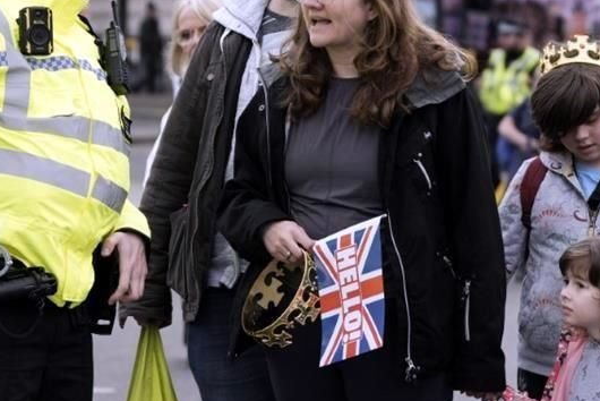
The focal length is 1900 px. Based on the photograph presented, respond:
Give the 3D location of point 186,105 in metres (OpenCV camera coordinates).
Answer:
(-0.33, -0.27, 5.52)

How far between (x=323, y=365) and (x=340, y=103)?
0.67 meters

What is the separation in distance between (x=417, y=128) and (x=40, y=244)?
98 centimetres

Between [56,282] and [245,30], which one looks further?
[245,30]

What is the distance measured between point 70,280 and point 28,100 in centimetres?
45

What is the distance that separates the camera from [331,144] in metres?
4.83

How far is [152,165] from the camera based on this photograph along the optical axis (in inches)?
226

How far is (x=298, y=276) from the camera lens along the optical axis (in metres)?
4.85

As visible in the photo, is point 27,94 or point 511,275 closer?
point 27,94

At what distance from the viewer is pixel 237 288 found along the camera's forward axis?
5205mm

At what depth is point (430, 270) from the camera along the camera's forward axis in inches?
188

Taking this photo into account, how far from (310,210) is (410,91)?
0.40m

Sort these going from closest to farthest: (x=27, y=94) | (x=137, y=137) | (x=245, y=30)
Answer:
(x=27, y=94) → (x=245, y=30) → (x=137, y=137)

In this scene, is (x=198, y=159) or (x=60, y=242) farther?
(x=198, y=159)

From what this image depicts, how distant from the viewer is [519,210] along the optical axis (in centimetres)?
566

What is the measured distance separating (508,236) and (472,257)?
86 cm

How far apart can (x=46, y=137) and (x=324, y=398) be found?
0.98 m

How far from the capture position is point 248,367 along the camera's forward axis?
5.38m

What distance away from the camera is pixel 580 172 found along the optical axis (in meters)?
5.62

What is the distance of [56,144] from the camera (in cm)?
460

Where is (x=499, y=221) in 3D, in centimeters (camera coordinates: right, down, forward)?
(53, 6, 502)

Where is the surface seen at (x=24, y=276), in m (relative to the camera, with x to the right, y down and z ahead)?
(-0.65, 0.18, 4.52)

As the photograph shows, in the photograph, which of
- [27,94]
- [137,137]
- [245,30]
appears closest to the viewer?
[27,94]
